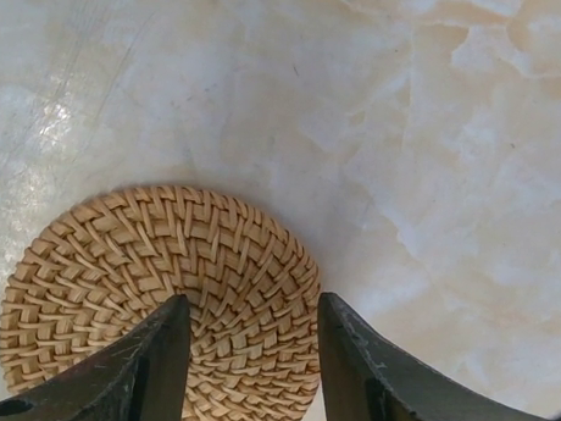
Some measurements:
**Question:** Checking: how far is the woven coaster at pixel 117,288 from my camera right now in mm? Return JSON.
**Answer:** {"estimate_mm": 148}

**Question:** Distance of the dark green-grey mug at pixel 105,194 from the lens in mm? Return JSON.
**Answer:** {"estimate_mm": null}

